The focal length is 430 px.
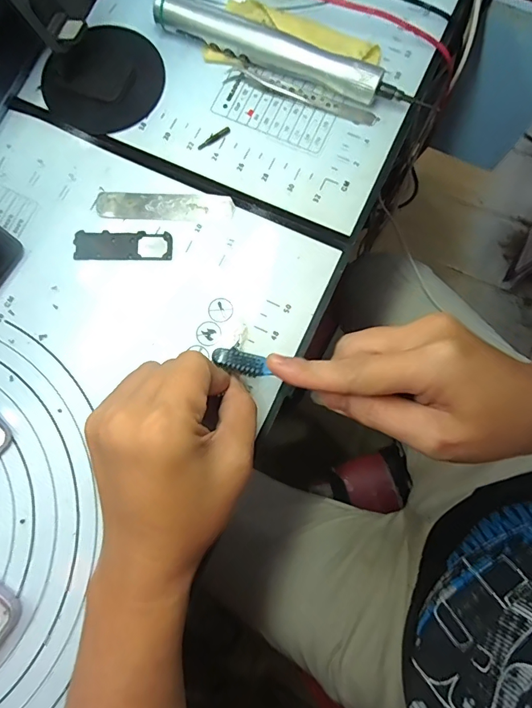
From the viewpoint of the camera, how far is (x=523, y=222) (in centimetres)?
113.0

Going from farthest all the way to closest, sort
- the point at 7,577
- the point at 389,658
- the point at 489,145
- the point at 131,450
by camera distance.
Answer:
the point at 489,145 → the point at 389,658 → the point at 7,577 → the point at 131,450

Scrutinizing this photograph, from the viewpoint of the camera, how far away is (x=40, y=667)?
242 mm

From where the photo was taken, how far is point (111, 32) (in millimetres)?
327

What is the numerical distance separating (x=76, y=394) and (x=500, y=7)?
458 millimetres

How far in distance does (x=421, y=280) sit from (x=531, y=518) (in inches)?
11.84

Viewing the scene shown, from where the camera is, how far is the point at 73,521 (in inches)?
10.25

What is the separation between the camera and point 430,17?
1.072 ft

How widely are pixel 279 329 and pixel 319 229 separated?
0.076 m

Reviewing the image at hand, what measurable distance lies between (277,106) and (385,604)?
462mm

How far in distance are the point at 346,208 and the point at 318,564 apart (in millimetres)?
365

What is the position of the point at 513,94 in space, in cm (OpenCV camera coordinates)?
(24.1, -25.3, 43.3)

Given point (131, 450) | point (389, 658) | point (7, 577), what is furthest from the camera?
point (389, 658)

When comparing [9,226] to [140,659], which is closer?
[140,659]

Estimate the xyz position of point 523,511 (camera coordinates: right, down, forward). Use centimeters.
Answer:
(20.3, 12.5, 34.7)

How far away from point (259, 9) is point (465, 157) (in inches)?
12.38

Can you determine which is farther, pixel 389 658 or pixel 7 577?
pixel 389 658

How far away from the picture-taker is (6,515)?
259 millimetres

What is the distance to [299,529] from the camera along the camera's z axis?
0.492 metres

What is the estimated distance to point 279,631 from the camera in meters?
0.462

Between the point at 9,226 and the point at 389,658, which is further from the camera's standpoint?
the point at 389,658

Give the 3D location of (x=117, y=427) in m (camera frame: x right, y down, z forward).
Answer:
(-0.068, 0.034, 0.193)

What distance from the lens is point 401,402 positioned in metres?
0.235
